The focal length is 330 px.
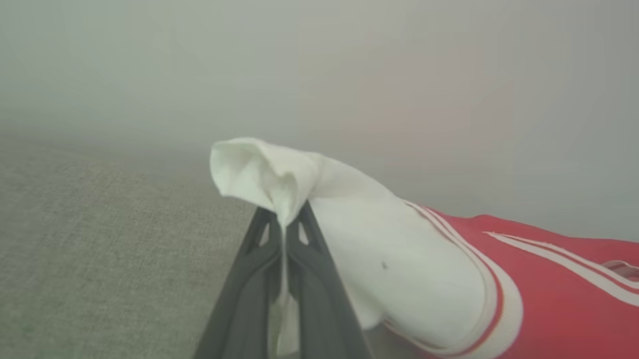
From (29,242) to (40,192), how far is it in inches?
1.59

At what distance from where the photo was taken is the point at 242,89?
1.106ft

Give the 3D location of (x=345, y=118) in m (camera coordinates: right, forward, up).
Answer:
(0.027, 0.364, 0.067)

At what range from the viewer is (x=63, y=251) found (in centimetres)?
15.5

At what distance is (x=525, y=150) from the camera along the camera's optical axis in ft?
1.31

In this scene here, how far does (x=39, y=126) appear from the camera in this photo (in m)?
0.35

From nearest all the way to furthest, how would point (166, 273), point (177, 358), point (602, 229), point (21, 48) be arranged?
point (177, 358), point (166, 273), point (21, 48), point (602, 229)

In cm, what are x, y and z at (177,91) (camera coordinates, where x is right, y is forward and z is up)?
(-15.0, 33.5, 9.3)

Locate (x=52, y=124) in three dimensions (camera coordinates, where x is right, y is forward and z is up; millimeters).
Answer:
(-306, 347, 64)

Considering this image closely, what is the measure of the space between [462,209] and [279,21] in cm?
33.2

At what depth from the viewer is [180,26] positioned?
29.7 centimetres

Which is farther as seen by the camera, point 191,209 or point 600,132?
point 600,132

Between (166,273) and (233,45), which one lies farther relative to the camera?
(233,45)

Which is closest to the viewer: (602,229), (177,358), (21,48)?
(177,358)

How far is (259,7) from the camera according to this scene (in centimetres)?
29.2

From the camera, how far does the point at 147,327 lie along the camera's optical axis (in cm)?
14.1

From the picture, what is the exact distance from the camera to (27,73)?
1.023 feet

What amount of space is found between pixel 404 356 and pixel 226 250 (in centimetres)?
11.3

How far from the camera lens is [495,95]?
357mm

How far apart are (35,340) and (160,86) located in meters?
0.27

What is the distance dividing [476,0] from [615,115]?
22.5cm

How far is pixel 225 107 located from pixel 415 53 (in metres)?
0.20

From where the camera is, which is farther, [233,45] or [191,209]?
[233,45]
